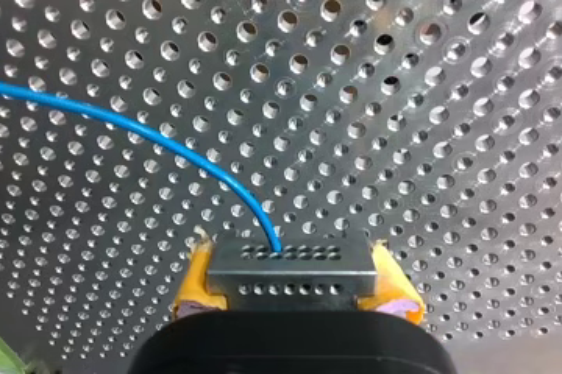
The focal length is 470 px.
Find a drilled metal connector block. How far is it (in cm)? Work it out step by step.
Location: (311, 276)
Edges: (208, 274), (375, 274)
Size in pixels = 375 - 208 = 167 px
Real size ~ 4.0 cm
Depth = focal length * real size / size in pixels = 470 * 4.0 / 167 = 11.3 cm
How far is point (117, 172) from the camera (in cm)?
28.2
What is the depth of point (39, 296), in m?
0.37
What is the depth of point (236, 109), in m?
0.25
